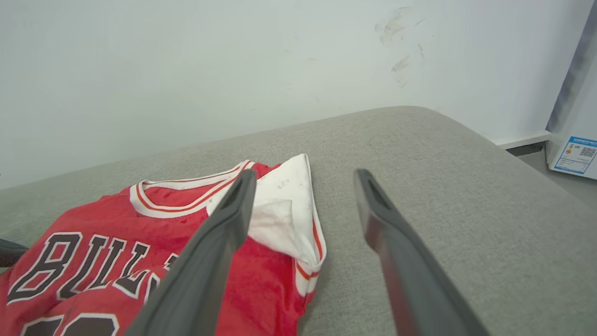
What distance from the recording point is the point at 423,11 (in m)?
0.52

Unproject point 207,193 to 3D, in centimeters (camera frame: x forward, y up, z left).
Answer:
(27.9, -2.8, 10.3)

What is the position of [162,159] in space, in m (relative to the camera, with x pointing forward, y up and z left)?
(0.399, 0.014, 0.221)

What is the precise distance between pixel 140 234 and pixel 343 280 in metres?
0.19

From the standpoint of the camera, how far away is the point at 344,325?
6.49 inches

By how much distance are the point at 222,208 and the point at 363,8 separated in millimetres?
575

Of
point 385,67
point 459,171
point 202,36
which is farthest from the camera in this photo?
point 385,67

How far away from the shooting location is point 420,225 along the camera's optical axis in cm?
21.9

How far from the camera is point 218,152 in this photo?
384 millimetres

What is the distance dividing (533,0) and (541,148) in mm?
498

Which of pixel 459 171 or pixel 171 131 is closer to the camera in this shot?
pixel 459 171

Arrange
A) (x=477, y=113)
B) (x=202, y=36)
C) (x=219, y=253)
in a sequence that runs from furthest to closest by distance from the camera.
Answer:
(x=477, y=113), (x=202, y=36), (x=219, y=253)

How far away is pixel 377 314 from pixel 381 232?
0.396 feet

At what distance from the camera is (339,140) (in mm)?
358

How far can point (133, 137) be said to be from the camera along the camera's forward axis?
0.59m

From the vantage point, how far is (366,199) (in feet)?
0.29

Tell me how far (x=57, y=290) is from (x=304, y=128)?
354 millimetres

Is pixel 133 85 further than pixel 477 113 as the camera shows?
No

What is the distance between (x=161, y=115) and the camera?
0.57 m

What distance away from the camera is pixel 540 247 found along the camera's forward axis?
0.613 ft

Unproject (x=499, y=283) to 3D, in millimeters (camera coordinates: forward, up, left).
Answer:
(170, -83, -145)

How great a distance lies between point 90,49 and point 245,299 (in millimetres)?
602

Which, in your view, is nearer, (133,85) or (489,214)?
(489,214)
